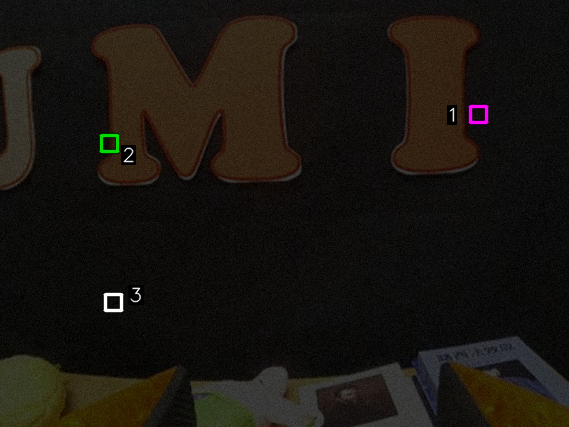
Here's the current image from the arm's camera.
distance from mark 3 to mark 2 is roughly 33.2 centimetres
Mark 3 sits 84.8 centimetres from the camera.
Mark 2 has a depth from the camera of 79.6 centimetres.
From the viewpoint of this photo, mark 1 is 76.7 centimetres away.
